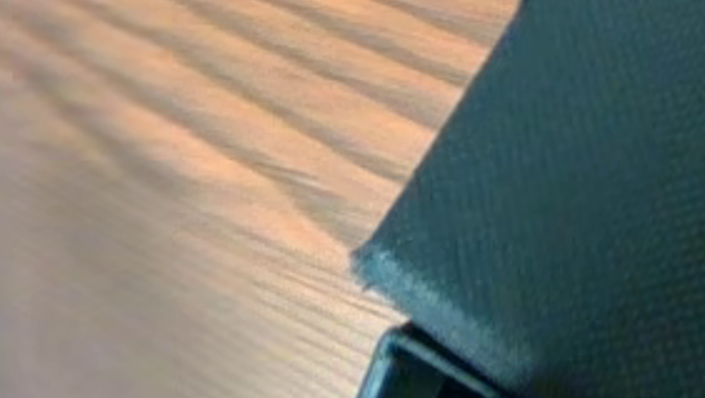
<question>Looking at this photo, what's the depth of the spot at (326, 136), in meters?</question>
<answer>0.182 m</answer>
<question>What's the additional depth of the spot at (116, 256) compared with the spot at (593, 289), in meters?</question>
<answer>0.150 m</answer>
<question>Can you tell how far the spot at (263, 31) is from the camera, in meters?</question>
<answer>0.189 m</answer>
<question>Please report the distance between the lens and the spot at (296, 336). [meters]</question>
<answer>0.198 m</answer>
